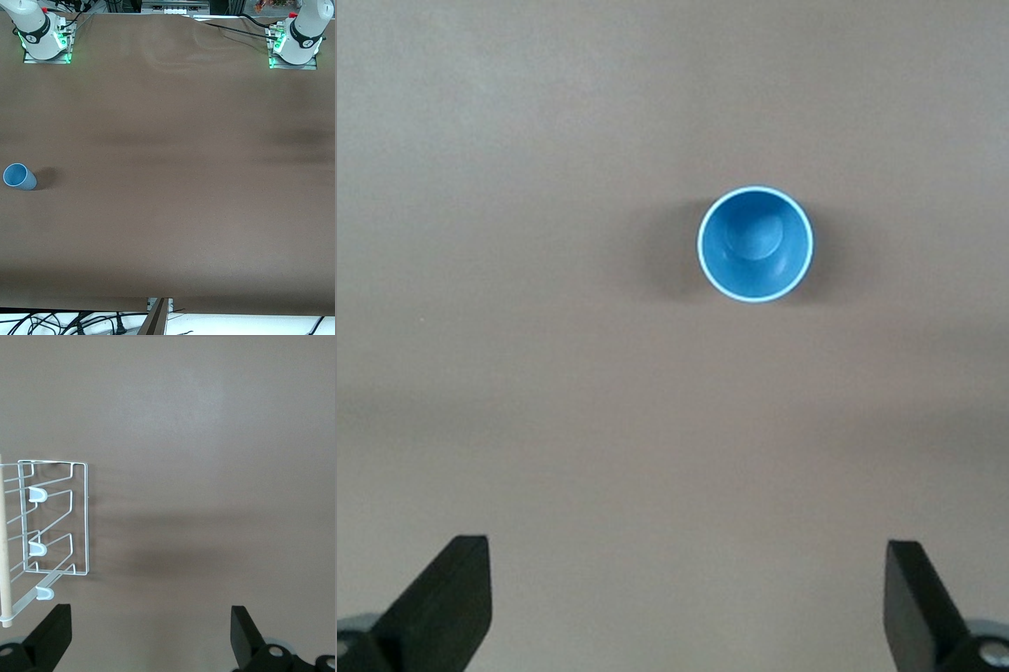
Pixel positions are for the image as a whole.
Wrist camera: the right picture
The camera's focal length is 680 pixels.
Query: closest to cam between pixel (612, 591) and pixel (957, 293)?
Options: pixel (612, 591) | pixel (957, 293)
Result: pixel (957, 293)
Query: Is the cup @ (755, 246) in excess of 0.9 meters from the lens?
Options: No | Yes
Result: No
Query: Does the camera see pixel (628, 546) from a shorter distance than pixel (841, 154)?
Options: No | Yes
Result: No
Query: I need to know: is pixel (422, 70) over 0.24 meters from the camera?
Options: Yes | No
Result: Yes
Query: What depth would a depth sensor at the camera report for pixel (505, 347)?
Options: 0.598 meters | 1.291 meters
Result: 0.598 meters
